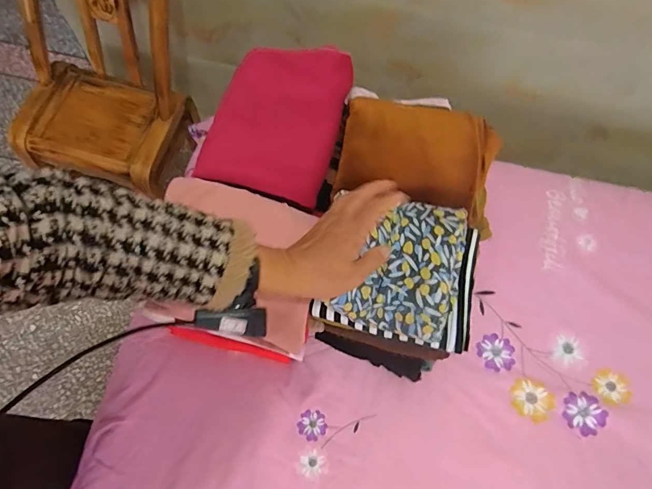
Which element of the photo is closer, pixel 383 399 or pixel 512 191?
pixel 383 399

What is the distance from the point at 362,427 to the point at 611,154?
3.394 feet

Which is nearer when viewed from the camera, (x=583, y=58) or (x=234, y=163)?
(x=234, y=163)

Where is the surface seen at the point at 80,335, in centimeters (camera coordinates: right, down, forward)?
(-72.9, 27.1, 115.9)

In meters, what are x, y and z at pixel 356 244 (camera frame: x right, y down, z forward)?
(0.030, 0.000, 0.423)

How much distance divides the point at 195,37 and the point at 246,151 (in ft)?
2.37

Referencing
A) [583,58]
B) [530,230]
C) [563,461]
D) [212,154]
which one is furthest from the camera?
[583,58]

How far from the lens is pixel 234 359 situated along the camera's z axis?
0.67 metres

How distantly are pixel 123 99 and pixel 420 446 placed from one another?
1051mm

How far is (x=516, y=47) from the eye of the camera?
0.95 m

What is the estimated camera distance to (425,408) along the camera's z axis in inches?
26.94

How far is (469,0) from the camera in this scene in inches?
34.34

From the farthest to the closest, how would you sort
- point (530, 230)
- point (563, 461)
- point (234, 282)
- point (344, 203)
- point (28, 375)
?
1. point (28, 375)
2. point (530, 230)
3. point (563, 461)
4. point (344, 203)
5. point (234, 282)

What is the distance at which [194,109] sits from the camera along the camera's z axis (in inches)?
42.78

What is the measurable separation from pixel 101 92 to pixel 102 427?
0.85 metres

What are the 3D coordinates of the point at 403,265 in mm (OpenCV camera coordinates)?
(92, 26, 504)

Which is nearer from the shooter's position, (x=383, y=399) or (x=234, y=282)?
(x=234, y=282)

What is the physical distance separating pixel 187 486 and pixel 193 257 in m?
0.45

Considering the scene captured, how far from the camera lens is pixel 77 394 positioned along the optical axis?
1.09 meters

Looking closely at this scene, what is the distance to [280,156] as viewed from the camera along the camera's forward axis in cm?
58.4

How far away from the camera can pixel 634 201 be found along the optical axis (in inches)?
32.41

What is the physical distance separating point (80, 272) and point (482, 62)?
39.00 inches

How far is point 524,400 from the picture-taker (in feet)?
2.27
